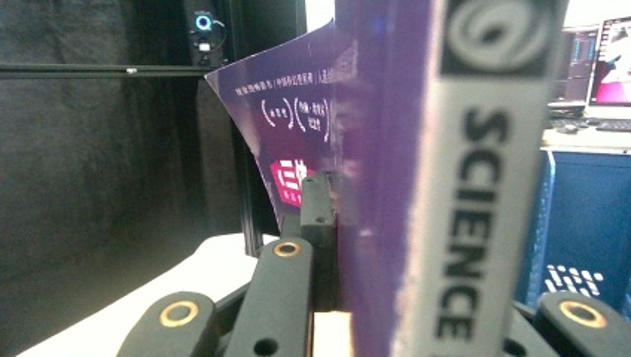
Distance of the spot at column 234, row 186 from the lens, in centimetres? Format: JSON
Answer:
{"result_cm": 166.7}
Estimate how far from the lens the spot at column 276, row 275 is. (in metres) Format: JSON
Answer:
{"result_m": 0.068}
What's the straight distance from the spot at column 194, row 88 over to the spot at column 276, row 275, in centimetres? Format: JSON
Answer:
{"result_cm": 156.0}
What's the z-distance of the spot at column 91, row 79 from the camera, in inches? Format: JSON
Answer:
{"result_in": 43.2}
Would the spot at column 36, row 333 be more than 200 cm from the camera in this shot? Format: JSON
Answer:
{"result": false}
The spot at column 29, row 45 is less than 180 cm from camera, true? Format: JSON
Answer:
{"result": true}
